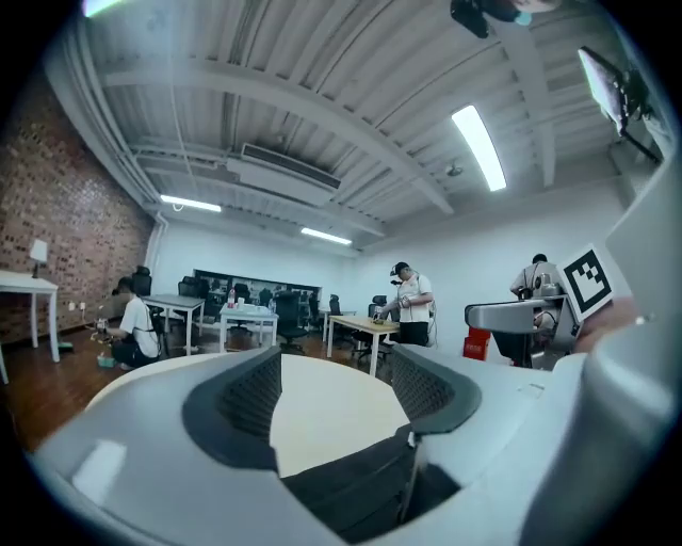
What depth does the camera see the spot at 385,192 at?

2.77 m.

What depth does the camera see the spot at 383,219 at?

3.79 m.

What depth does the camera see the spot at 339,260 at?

5.41 m.

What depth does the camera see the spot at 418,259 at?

3.24 m.

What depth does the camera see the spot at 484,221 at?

2.15 m.

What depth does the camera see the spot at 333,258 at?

5.30 m.

